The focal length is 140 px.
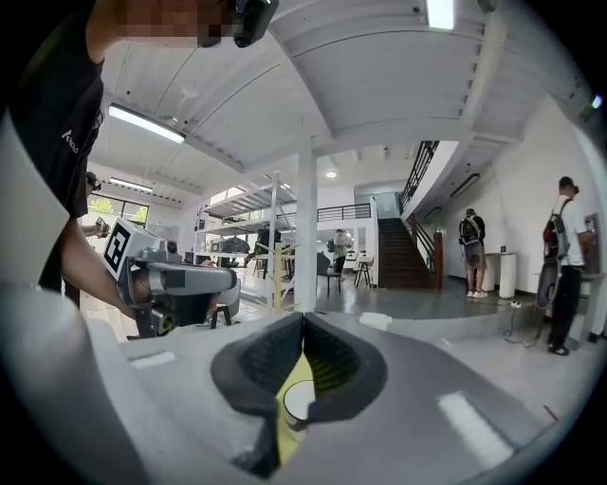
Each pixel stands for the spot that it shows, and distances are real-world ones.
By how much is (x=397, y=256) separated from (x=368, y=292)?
208.3cm

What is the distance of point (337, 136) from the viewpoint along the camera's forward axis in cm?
192.8

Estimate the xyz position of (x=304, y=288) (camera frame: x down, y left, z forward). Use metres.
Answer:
(0.632, -0.008, 1.864)

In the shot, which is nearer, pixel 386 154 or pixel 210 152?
pixel 210 152

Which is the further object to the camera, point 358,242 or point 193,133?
point 358,242

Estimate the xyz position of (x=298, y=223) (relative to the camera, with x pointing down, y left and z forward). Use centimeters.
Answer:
(-26.3, 8.7, 202.6)

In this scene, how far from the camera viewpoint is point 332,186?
825.6 centimetres

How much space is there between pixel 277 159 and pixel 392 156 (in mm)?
7281

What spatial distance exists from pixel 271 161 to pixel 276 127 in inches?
25.86

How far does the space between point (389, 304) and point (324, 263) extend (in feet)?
4.388

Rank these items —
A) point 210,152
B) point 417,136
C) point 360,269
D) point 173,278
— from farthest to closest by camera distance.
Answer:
1. point 360,269
2. point 210,152
3. point 417,136
4. point 173,278

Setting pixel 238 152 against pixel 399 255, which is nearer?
pixel 238 152

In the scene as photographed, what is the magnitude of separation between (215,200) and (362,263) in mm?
7040

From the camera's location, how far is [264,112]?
1589 millimetres

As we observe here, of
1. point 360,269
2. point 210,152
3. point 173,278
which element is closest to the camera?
point 173,278

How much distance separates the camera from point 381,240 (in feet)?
10.958

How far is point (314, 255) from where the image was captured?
2035 mm

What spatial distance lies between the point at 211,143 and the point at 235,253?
6.872 ft

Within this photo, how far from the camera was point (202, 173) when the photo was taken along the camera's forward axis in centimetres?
297.0

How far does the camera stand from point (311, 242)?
196.2cm

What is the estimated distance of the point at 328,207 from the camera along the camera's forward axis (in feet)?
27.155

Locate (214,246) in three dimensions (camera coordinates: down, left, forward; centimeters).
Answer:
(9.5, 158.3, 229.4)

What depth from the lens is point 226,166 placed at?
8.245ft
